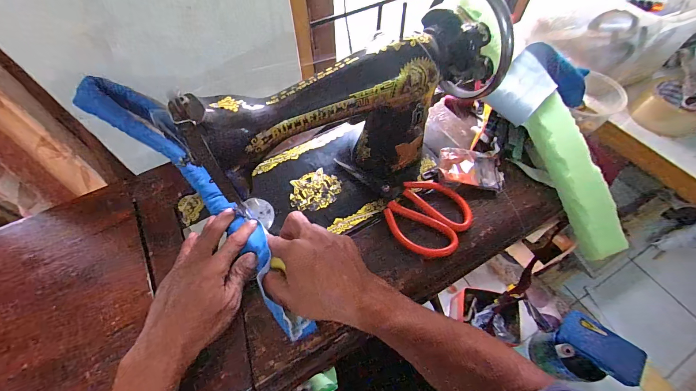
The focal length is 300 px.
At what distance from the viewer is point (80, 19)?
0.344 metres

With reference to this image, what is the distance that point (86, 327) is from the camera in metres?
0.351

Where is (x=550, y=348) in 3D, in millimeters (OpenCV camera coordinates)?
(641, 486, 967)

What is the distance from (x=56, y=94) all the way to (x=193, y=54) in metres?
0.173

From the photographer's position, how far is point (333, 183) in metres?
0.448

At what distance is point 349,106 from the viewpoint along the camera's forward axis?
31.7 cm

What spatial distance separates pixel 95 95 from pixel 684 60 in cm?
92.4

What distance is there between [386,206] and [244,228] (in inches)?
7.46

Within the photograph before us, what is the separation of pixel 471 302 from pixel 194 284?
87.1 centimetres

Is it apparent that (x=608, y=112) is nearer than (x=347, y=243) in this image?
No

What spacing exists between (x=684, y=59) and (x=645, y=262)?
0.818 m

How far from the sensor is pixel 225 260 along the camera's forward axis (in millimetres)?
346

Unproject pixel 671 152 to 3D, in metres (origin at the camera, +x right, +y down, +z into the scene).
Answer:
(0.479, -0.064, 0.451)

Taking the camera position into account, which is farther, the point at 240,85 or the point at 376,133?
the point at 240,85

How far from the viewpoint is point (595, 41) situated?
508 millimetres

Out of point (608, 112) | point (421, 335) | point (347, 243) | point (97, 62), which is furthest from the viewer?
point (608, 112)

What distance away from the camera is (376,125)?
0.417 m

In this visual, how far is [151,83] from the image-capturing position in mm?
425

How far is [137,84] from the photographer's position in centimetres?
41.7

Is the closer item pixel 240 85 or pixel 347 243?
pixel 347 243

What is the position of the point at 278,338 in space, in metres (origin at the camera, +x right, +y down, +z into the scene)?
(-0.076, 0.157, 0.334)

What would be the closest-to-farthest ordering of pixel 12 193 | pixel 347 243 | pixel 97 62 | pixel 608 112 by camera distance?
1. pixel 347 243
2. pixel 97 62
3. pixel 12 193
4. pixel 608 112

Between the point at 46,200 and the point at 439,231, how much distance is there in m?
0.587
